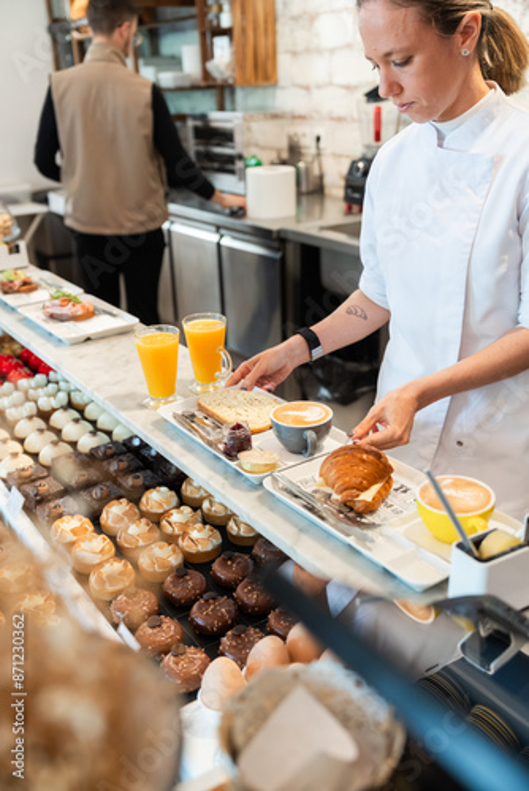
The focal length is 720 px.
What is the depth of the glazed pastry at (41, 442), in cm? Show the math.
Edge pixels: (25, 450), (52, 431)
Actual size ≈ 8.9 cm
Size in the image = √((52 - 25)² + (450 - 431)²) = 33 px
Depth = focal length · actual size / size in the image = 720 · 8.9 / 33 = 194.2 cm
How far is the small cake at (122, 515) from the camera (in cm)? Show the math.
Edge pixels: (101, 530), (134, 504)
Actual size ≈ 9.1 cm
Size in the image = √((134 - 101)² + (530 - 504)²) = 42 px
Depth = focal length · actual size / size in the image = 720 · 9.1 / 42 = 156.0 cm
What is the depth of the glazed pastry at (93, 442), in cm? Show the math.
Edge pixels: (77, 449), (106, 434)
Actual size ≈ 8.7 cm
Size in the image = √((106 - 77)² + (449 - 434)²) = 33 px
Depth = focal length · actual size / size in the image = 720 · 8.7 / 33 = 189.8 cm
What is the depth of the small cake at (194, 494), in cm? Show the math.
Edge pixels: (181, 485), (202, 502)
Actual size ≈ 6.1 cm
Size in the image = √((202 - 181)² + (502 - 485)²) = 27 px
Depth = focal length · actual size / size in the image = 720 · 6.1 / 27 = 162.7 cm
